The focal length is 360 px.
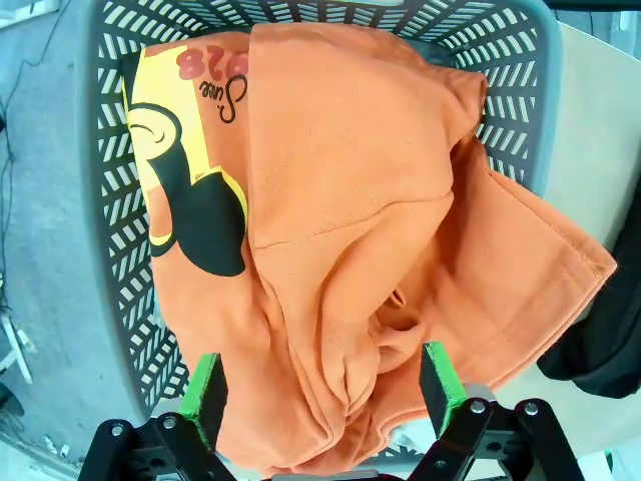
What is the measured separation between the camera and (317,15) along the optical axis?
191 mm

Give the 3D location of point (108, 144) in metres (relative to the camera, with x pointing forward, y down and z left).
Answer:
(0.160, -0.050, 0.109)

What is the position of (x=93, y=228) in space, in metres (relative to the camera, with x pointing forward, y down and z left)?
(0.159, -0.007, 0.115)

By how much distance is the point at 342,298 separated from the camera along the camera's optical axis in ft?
0.512

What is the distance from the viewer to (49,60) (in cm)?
98.9

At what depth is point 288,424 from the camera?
0.605 feet

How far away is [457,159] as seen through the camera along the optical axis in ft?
0.637

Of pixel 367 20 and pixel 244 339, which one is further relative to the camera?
pixel 367 20

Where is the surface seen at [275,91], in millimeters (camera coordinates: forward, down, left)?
(154, -68, 20)

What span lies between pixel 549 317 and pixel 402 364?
86 millimetres

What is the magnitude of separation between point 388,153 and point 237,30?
16.3cm

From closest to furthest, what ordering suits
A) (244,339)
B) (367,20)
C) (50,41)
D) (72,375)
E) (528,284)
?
(528,284) < (244,339) < (367,20) < (50,41) < (72,375)

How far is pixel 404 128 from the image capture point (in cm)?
14.9

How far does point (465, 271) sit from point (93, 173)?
199 mm

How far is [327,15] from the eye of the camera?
19.0 cm

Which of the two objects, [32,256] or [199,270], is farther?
[32,256]

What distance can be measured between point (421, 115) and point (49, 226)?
1625mm

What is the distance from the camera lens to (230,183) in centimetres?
15.9

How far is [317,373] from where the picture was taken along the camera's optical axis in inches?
7.04

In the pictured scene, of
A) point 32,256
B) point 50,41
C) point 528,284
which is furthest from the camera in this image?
point 32,256

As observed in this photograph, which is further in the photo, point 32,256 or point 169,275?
point 32,256

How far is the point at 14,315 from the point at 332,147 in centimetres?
215.8

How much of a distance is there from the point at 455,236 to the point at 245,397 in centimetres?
14.3
